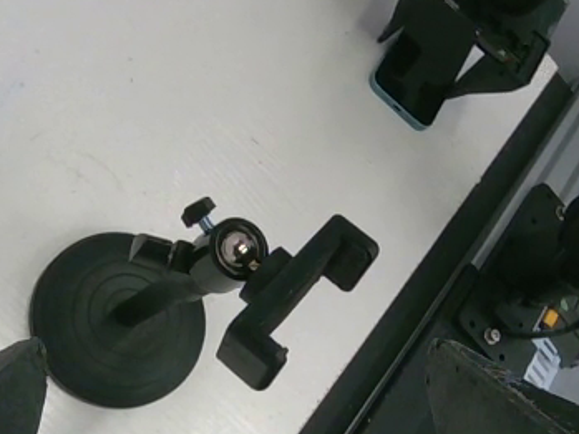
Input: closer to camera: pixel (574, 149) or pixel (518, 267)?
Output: pixel (518, 267)
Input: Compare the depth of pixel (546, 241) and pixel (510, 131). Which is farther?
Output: pixel (510, 131)
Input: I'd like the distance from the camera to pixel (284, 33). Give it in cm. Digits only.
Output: 55.5
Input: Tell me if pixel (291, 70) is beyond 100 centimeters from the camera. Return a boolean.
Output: False
